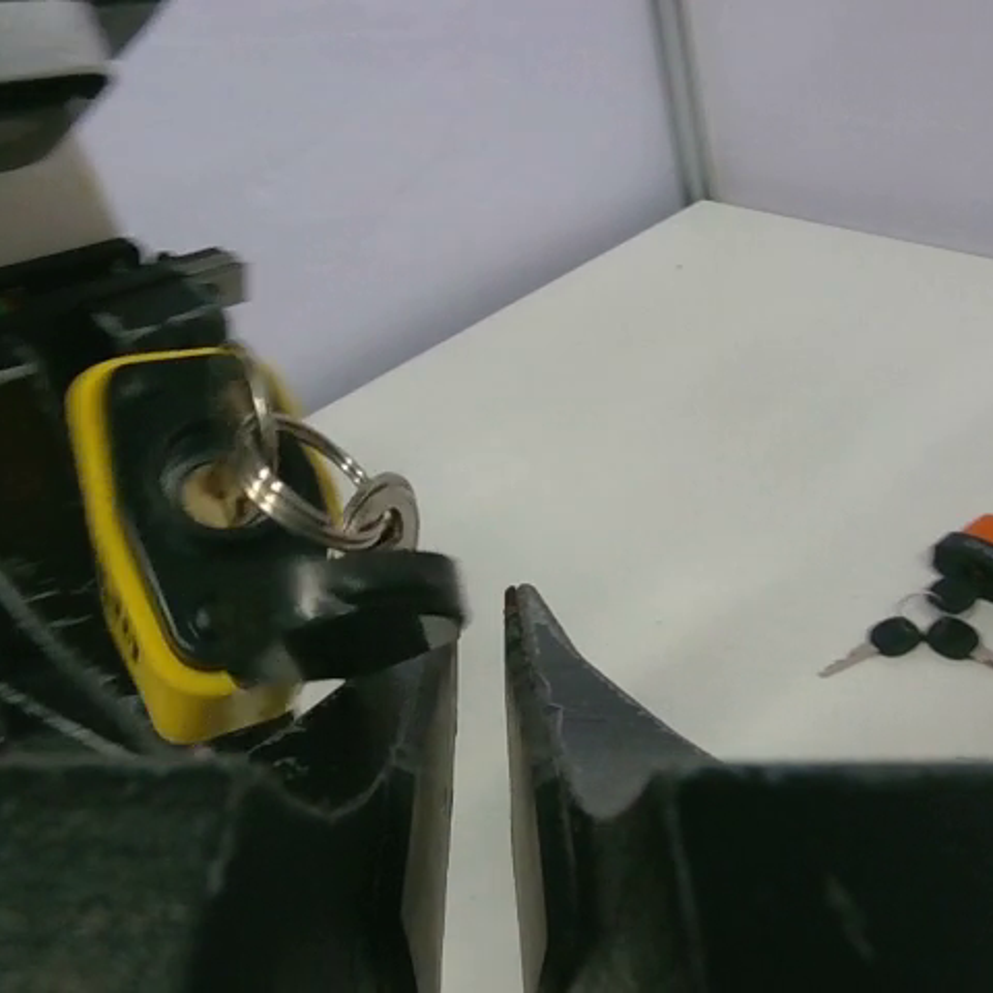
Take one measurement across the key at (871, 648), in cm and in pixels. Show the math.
Actual size ~ 5.3 cm
Edges: (820, 675), (916, 626)
Size in pixels = sqrt((916 - 820)**2 + (675 - 626)**2) = 108 px
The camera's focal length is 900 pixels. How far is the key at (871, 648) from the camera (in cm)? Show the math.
Distance = focal length * actual size / size in pixels = 900 * 5.3 / 108 = 44.2 cm
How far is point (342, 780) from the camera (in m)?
0.071
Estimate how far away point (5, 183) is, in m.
0.144
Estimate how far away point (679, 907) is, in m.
0.036
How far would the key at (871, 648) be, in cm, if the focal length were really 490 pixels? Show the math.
Distance = focal length * actual size / size in pixels = 490 * 5.3 / 108 = 24.0 cm
